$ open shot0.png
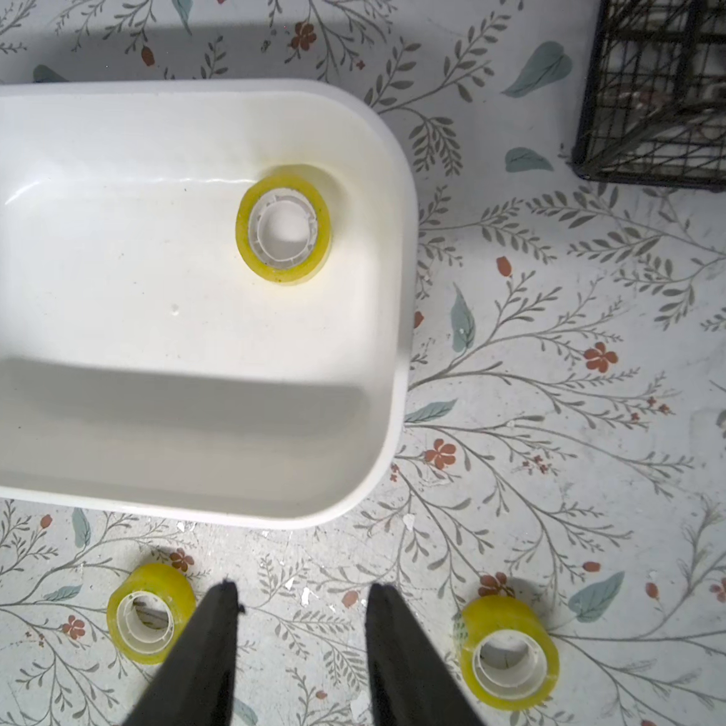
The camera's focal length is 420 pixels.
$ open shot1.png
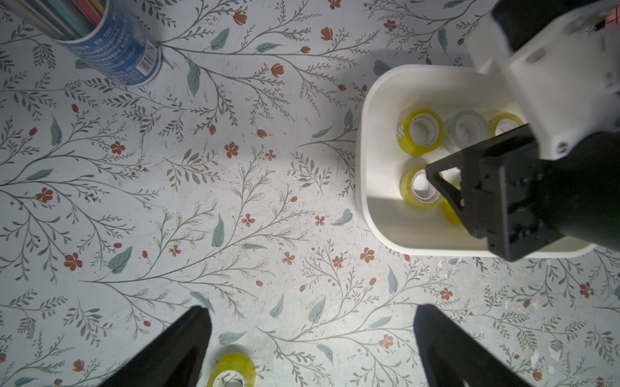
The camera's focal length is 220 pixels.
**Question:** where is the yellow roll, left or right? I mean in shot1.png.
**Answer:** right

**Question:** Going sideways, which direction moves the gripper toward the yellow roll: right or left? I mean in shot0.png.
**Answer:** left

